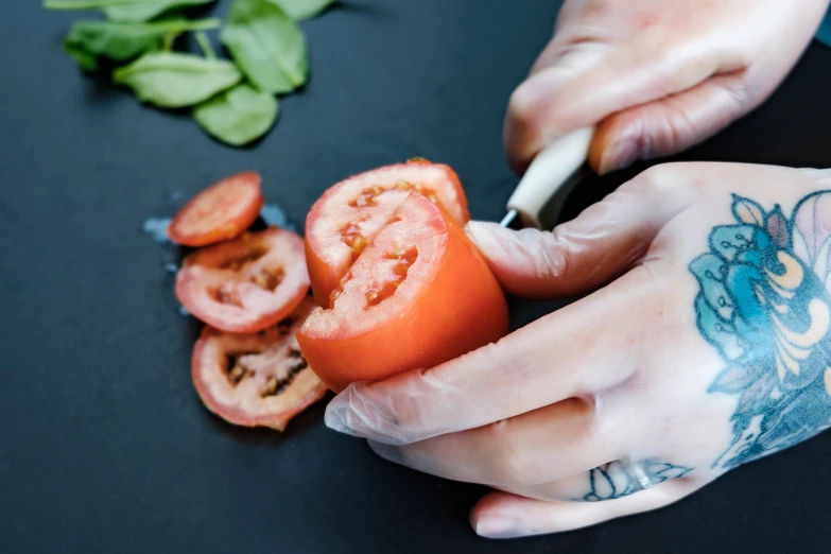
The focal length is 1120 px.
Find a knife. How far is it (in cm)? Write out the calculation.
Pixel: (550, 179)
Endpoints: (507, 226), (591, 127)
Apparent span = √((591 - 507)² + (226 - 127)²) = 130 px
Real span ≈ 4.2 cm
Depth = focal length × real span / apparent span = 1120 × 4.2 / 130 = 36.2 cm
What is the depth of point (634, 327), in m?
0.293
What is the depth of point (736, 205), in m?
0.311
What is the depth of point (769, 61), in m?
0.377
